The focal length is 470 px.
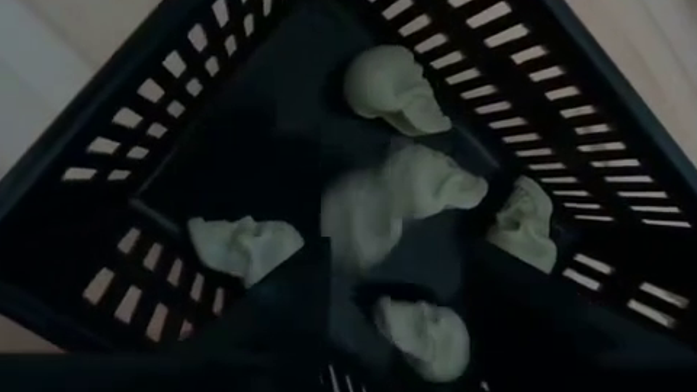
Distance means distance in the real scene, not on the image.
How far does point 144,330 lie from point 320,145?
7.0 centimetres

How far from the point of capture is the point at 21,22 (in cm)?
11.6

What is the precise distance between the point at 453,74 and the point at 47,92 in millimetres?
111

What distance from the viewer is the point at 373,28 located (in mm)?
138

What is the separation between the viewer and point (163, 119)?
111 millimetres

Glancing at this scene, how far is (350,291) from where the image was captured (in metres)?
0.15

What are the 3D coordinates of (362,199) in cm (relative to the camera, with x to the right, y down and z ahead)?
(0.4, 0.1, 13.8)

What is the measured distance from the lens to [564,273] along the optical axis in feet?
0.54

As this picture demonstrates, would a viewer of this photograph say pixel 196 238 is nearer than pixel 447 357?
Yes

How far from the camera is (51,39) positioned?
11.9 cm

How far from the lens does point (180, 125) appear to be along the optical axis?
12.4 centimetres

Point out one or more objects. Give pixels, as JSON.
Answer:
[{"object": "black mesh tray", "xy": [68, 224]}]

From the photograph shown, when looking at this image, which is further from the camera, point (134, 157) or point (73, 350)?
point (134, 157)

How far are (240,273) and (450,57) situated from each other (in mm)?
82

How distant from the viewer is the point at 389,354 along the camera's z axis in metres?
0.15

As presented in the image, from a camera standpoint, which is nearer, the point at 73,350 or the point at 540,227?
the point at 73,350

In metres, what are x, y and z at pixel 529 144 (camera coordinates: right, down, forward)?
(0.056, -0.016, 0.146)

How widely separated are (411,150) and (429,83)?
2.2cm
